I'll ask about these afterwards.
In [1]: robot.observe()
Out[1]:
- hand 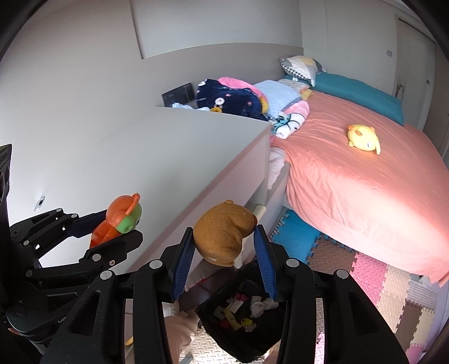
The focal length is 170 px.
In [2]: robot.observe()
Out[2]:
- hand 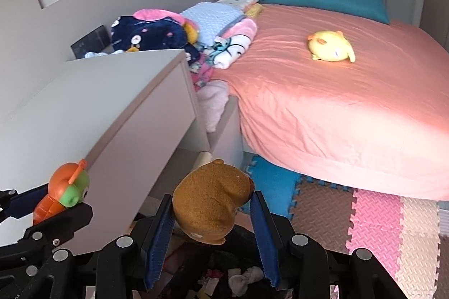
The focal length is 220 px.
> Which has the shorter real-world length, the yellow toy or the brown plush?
the brown plush
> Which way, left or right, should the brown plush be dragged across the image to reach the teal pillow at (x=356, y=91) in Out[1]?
right
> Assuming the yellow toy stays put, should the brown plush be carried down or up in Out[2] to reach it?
up
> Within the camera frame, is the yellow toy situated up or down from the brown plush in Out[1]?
up
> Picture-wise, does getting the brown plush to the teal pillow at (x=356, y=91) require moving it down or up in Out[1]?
up
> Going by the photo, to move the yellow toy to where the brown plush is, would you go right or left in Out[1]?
left
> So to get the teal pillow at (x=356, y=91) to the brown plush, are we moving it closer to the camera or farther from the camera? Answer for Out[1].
closer
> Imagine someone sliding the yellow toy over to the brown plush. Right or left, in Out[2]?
left
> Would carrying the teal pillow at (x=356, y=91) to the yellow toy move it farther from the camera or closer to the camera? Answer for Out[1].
closer
